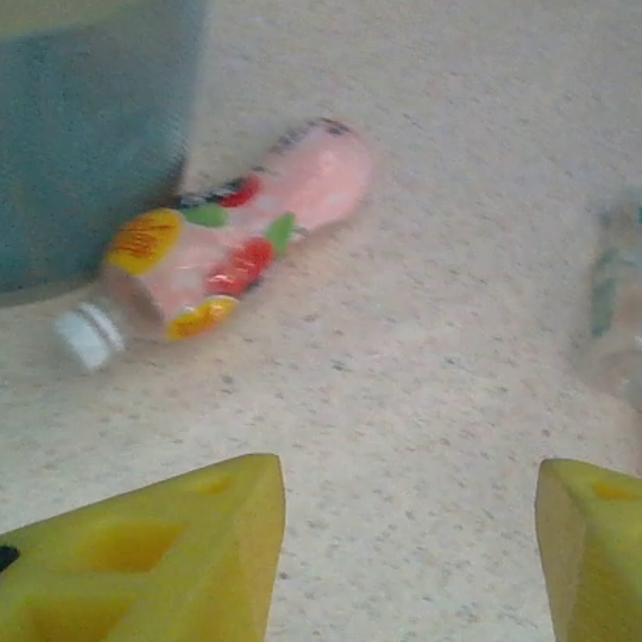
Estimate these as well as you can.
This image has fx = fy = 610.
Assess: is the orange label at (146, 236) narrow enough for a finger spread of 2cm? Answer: nope
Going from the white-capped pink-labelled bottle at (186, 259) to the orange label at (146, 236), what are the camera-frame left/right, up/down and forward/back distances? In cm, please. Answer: left: 1.9cm, up: 1.2cm, back: 0.1cm
